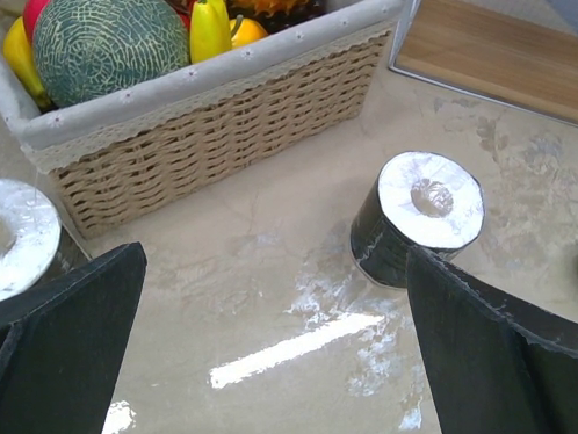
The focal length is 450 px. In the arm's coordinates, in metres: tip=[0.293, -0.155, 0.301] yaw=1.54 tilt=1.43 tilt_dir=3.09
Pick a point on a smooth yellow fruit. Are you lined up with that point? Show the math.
Smooth yellow fruit: pixel (16, 45)
Spot straight below the gripper: (242, 395)
Offset right in the picture ≈ -0.232 m
Offset up in the picture ≈ 0.278 m
Picture right, in the arm's axes = (cos(yaw), sin(yaw)) = (cos(1.54), sin(1.54)) = (0.031, 1.000)
Picture up, in the arm's axes = (-sin(yaw), cos(yaw)) = (-1.000, 0.031)
Move = offset right * picture right + offset up * picture up = -0.232 * (0.031, 1.000) + 0.278 * (-1.000, 0.031) = (-0.285, -0.223) m
Goal = tip + move = (0.293, -0.155) + (-0.285, -0.223) = (0.008, -0.378) m
Distance to move = sqrt((-0.285)^2 + (-0.223)^2) = 0.362 m
Lined up (within 0.02 m)? 0.362 >= 0.02, so no
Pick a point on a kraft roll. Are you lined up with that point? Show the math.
Kraft roll: pixel (424, 202)
Spot straight below the gripper: (242, 395)
Offset right in the picture ≈ 0.145 m
Offset up in the picture ≈ 0.140 m
Picture right, in the arm's axes = (cos(yaw), sin(yaw)) = (cos(1.54), sin(1.54)) = (0.031, 1.000)
Picture up, in the arm's axes = (-sin(yaw), cos(yaw)) = (-1.000, 0.031)
Move = offset right * picture right + offset up * picture up = 0.145 * (0.031, 1.000) + 0.140 * (-1.000, 0.031) = (-0.136, 0.149) m
Goal = tip + move = (0.293, -0.155) + (-0.136, 0.149) = (0.157, -0.006) m
Distance to move = sqrt((-0.136)^2 + 0.149^2) = 0.202 m
Lined up (within 0.02 m)? 0.202 >= 0.02, so no
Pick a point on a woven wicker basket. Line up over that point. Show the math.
Woven wicker basket: pixel (122, 154)
Spot straight below the gripper: (242, 395)
Offset right in the picture ≈ -0.110 m
Offset up in the picture ≈ 0.158 m
Picture right, in the arm's axes = (cos(yaw), sin(yaw)) = (cos(1.54), sin(1.54)) = (0.031, 1.000)
Picture up, in the arm's axes = (-sin(yaw), cos(yaw)) = (-1.000, 0.031)
Move = offset right * picture right + offset up * picture up = -0.110 * (0.031, 1.000) + 0.158 * (-1.000, 0.031) = (-0.161, -0.105) m
Goal = tip + move = (0.293, -0.155) + (-0.161, -0.105) = (0.132, -0.260) m
Distance to move = sqrt((-0.161)^2 + (-0.105)^2) = 0.192 m
Lined up to begin with (within 0.02 m)? 0.192 >= 0.02, so no
